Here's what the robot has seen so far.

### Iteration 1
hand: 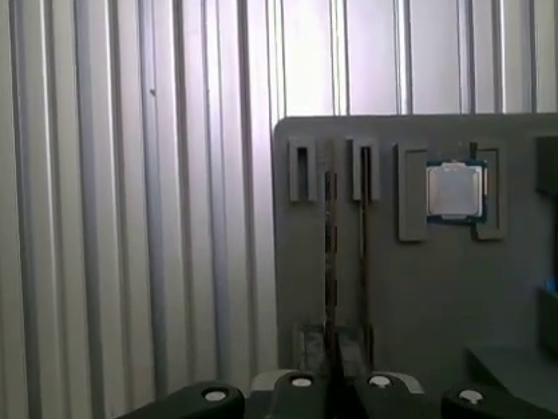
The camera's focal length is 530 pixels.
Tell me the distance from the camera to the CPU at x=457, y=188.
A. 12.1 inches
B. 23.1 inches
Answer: A
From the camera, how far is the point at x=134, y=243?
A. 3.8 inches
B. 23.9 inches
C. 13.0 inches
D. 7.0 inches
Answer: C

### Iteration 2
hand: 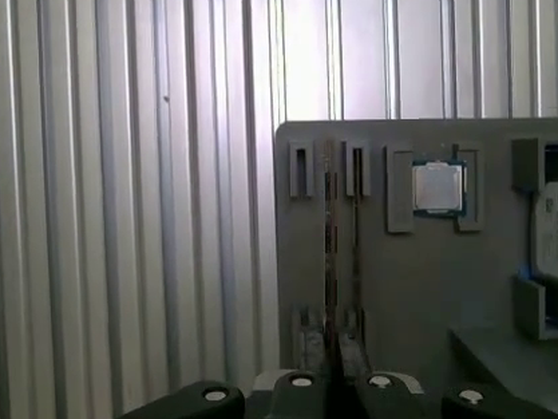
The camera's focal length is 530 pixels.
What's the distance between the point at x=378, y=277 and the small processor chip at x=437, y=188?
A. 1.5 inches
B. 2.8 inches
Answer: B
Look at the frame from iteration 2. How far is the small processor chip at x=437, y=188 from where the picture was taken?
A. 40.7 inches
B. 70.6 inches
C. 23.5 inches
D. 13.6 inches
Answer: D
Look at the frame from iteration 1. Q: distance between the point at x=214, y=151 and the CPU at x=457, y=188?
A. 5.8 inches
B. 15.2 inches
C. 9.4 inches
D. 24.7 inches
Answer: A

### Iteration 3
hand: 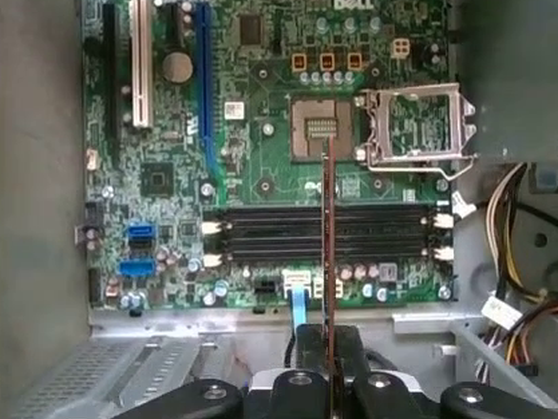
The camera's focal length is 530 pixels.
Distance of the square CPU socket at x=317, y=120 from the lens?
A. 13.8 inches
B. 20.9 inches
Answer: A
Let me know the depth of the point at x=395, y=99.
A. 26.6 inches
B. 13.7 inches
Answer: B
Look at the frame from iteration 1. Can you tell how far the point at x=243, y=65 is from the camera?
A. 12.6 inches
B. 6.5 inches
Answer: A
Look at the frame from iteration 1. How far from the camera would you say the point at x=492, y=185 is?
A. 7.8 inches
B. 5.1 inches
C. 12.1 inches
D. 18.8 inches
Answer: C

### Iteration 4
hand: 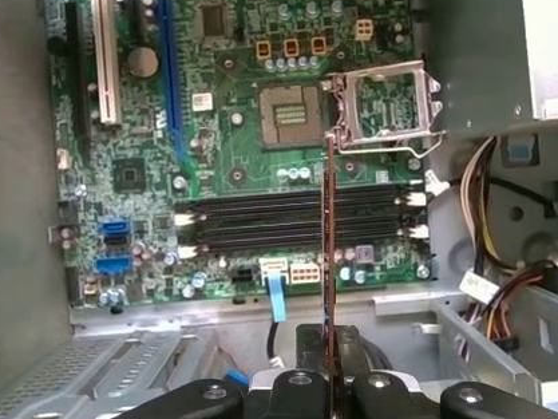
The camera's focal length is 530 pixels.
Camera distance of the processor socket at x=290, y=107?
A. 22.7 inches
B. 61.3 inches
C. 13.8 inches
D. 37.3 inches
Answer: C
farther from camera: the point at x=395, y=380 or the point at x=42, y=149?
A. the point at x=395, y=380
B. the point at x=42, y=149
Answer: B

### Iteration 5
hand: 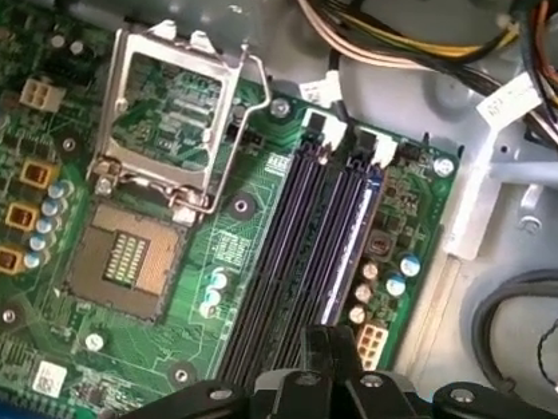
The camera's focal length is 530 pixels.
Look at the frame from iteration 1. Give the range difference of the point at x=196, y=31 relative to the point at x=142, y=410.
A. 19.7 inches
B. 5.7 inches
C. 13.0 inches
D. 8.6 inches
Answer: D
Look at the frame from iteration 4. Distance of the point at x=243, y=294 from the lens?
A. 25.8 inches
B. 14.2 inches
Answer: B
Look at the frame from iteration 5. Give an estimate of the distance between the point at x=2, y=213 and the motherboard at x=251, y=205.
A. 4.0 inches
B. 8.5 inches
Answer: A
